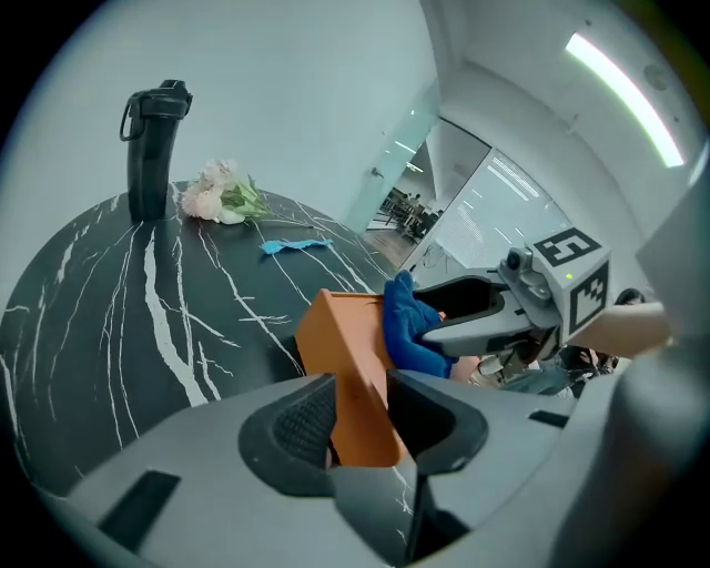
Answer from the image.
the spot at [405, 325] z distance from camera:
6in
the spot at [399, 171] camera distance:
81in
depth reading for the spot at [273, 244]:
10in
